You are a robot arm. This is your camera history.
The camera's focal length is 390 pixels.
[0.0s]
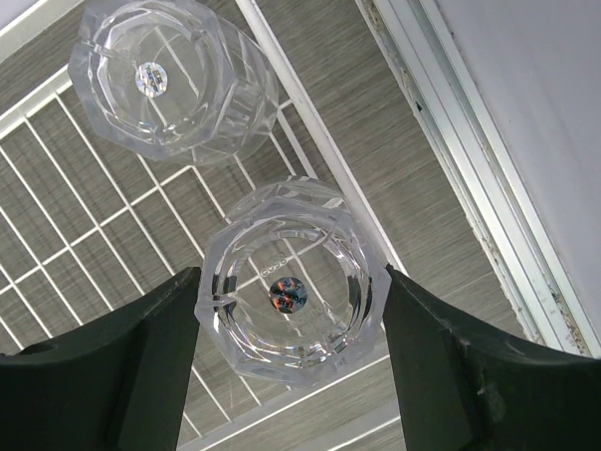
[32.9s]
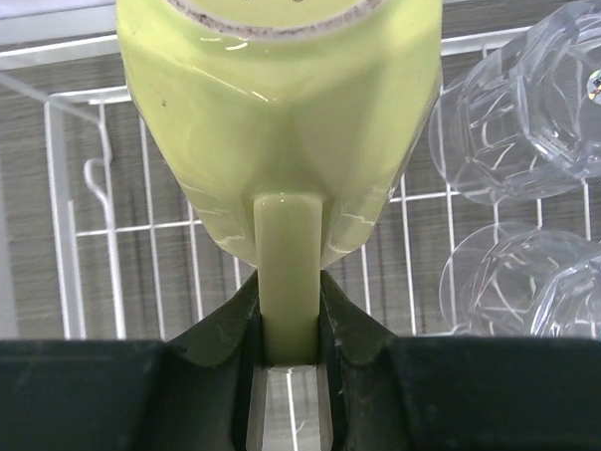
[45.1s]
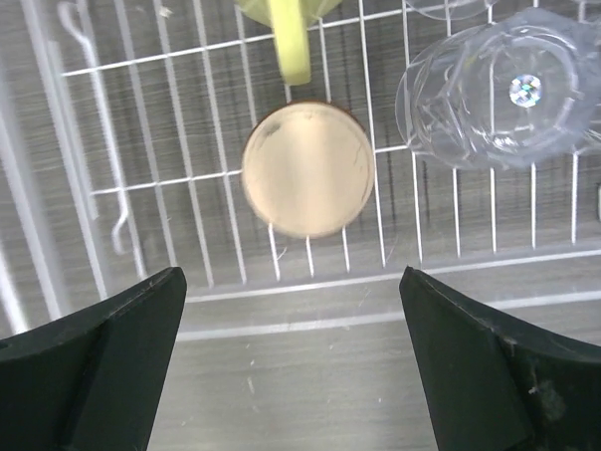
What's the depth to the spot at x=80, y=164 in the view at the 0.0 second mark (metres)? 0.297
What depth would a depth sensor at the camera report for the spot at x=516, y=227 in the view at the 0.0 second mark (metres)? 0.327
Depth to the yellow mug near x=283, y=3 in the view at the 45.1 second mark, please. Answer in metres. 0.178
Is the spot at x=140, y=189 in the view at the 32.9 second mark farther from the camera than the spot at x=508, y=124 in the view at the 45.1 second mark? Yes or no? Yes.
